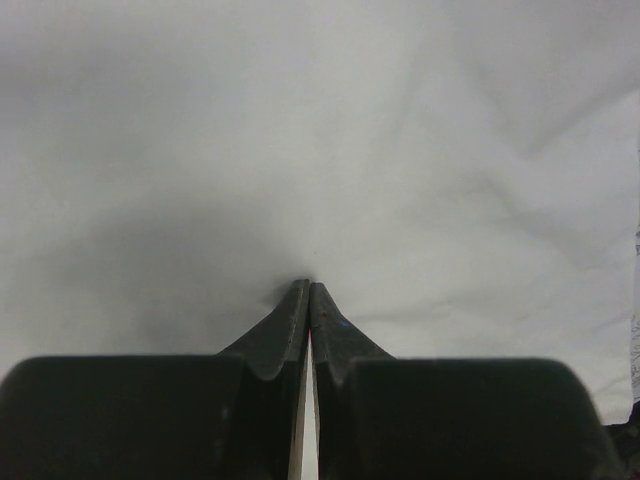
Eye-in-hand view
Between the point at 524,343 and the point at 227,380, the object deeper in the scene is the point at 524,343.
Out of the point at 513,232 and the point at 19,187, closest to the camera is the point at 19,187.
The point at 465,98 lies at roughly 13.7 cm from the camera.
